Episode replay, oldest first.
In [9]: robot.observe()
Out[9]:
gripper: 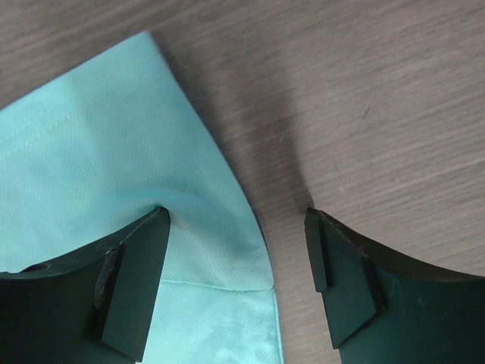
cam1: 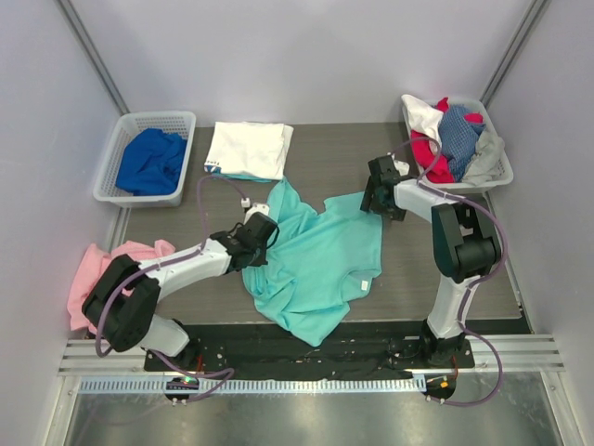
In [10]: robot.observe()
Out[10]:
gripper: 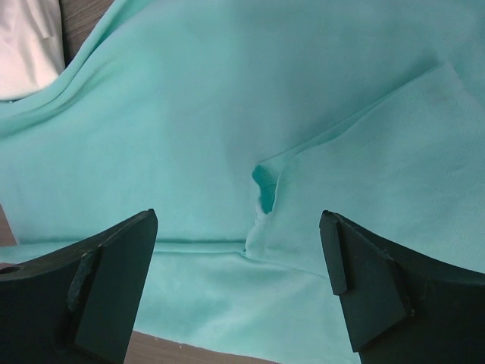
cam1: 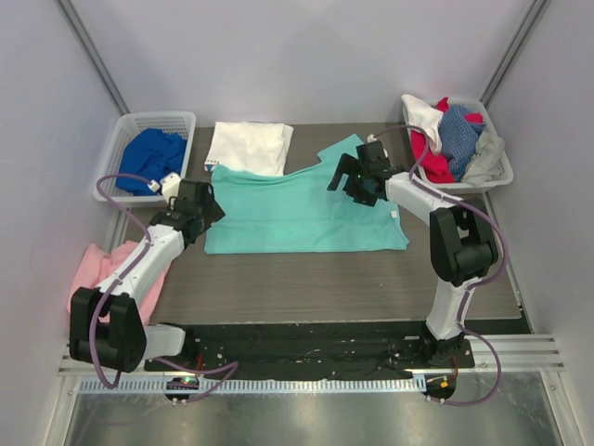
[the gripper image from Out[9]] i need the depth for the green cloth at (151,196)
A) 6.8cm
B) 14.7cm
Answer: B) 14.7cm
